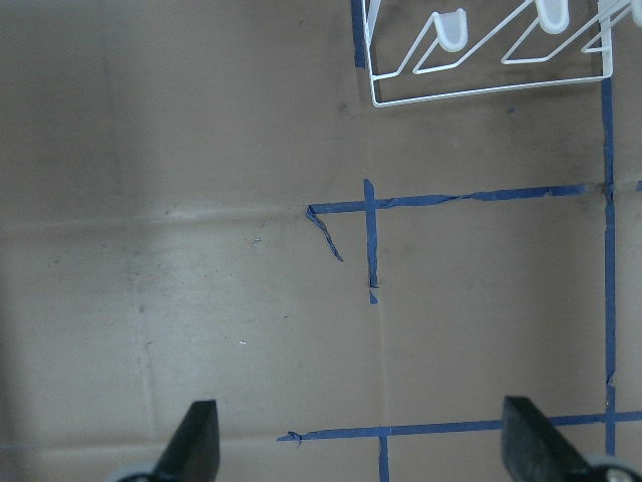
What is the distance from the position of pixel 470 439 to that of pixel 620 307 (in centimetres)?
20.5

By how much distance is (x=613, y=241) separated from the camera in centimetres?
46.9

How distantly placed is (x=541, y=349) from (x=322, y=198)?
0.902ft

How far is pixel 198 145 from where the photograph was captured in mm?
470

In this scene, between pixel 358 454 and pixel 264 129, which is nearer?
pixel 264 129

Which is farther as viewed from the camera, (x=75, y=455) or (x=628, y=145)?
(x=75, y=455)

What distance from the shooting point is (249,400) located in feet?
1.628

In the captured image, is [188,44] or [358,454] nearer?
[188,44]

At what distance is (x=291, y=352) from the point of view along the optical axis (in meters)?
0.490

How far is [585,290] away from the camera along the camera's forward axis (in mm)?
475

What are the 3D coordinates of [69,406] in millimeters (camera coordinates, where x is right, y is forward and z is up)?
(-274, 503, -178)

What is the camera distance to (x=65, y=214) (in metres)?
0.481

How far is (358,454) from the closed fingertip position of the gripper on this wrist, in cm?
38.0

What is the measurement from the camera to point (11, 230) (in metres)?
0.484

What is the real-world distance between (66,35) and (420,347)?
0.477m

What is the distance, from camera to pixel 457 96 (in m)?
0.458

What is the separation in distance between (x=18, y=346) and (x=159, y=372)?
6.10 inches

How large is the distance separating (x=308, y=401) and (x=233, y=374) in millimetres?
85

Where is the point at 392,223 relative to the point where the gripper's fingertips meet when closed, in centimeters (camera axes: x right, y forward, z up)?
(5.9, 31.3, 7.5)

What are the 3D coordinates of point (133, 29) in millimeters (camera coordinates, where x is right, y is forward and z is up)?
(-187, 460, 209)

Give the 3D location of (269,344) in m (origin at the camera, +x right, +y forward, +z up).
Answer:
(-0.056, 0.490, -0.109)

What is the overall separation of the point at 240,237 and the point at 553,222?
1.039 feet

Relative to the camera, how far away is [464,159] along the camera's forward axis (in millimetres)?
465

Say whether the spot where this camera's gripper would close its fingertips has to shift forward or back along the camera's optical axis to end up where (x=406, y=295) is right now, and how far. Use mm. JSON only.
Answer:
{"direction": "forward", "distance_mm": 320}

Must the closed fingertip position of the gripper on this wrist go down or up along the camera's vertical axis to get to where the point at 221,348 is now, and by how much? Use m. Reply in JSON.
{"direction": "down", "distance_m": 0.056}
